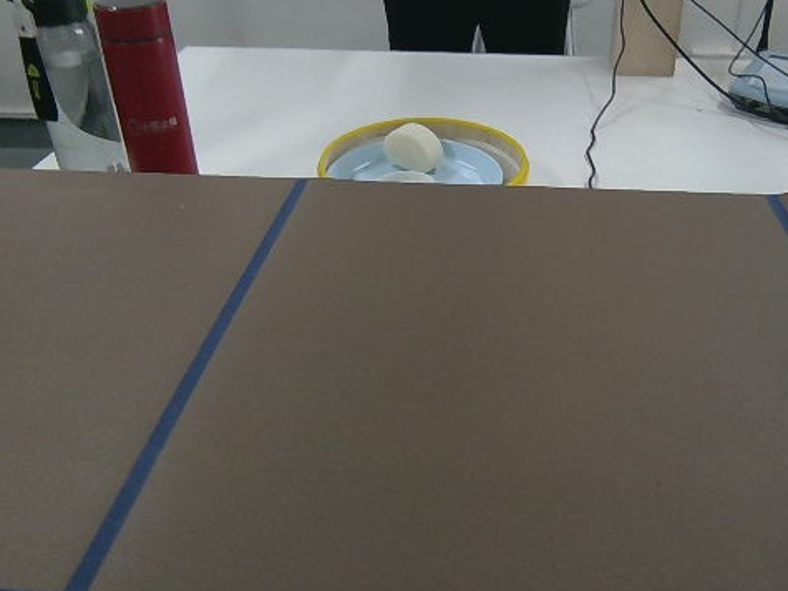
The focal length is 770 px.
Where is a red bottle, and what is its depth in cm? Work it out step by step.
Pixel: (131, 19)
Edge pixels: (113, 93), (179, 79)
Size in the image = √((179 − 113)² + (93 − 79)²) = 67 px
Physical size ≈ 6.1 cm
Depth = focal length × physical size ÷ size in the image = 770 × 6.1 ÷ 67 = 70.1 cm
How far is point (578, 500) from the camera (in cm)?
37.3
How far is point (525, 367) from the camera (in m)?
0.458
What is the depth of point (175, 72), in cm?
74.2
